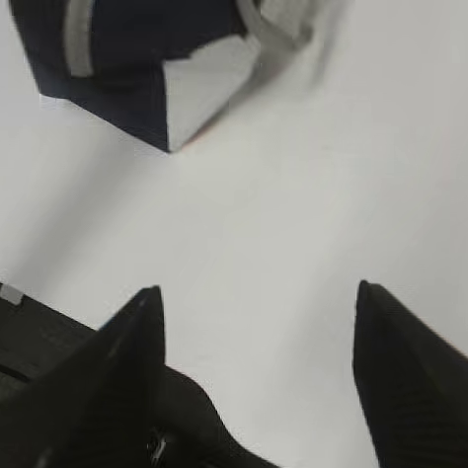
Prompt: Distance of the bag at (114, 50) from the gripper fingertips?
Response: Estimated at 0.262 meters.

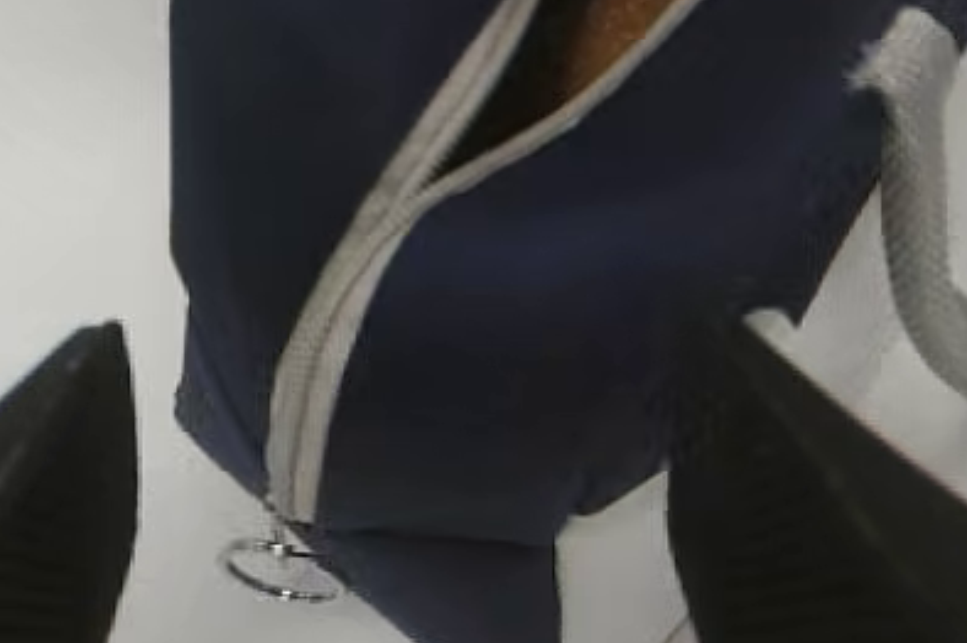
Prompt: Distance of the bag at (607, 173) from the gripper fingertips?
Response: Estimated at 0.067 meters.

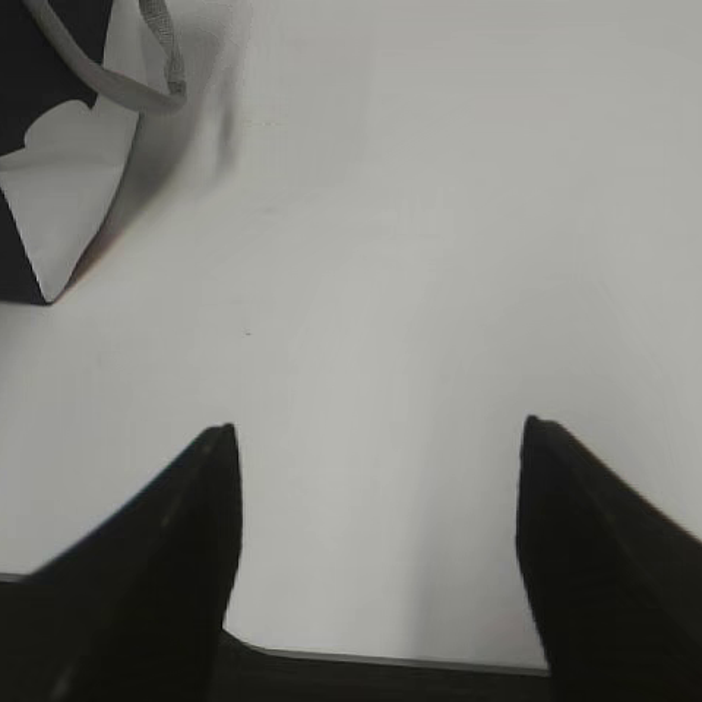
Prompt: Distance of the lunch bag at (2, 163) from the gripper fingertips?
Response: Estimated at 0.333 meters.

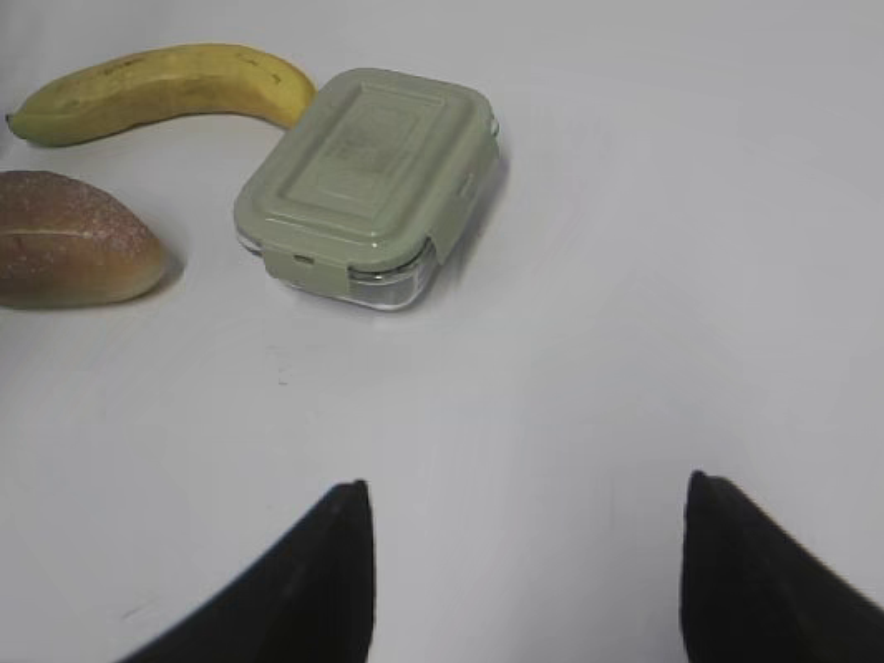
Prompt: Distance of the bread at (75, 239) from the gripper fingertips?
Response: Estimated at 0.367 meters.

